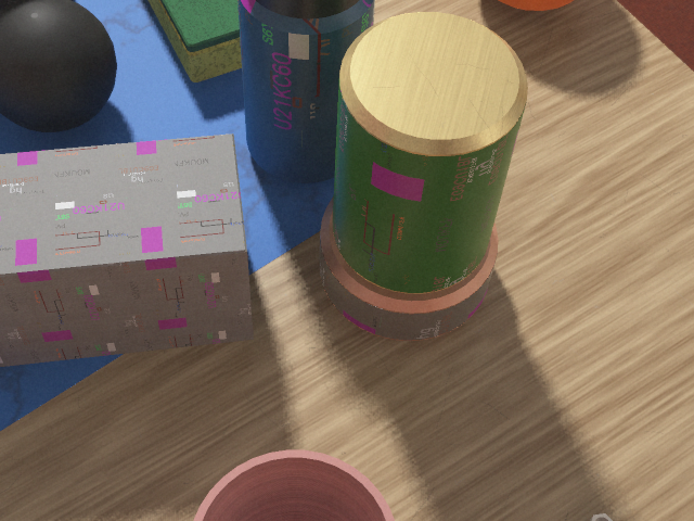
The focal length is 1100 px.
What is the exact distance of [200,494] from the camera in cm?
48.3

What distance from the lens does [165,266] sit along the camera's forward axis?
1.507ft

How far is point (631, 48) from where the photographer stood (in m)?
0.637

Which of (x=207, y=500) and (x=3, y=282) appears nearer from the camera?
(x=207, y=500)

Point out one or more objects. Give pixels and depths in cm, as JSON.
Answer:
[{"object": "ball", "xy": [53, 64], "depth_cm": 53.4}, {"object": "can", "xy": [423, 148], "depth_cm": 41.0}]

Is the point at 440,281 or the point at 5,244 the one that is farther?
the point at 440,281

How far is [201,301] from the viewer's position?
0.487 meters

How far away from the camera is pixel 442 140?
0.410 meters

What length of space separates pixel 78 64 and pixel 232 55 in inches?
3.73

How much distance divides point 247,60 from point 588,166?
196 millimetres

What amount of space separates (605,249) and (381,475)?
0.170m

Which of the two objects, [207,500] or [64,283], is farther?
[64,283]

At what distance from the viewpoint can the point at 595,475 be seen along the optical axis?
49.5 centimetres

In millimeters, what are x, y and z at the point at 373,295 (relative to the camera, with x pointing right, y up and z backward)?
(12, -16, -502)

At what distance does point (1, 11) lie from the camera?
549 millimetres

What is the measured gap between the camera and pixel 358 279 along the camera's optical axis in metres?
0.504

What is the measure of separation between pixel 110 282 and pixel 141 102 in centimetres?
16.7

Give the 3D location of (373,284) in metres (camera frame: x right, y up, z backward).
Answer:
(0.012, -0.011, -0.503)
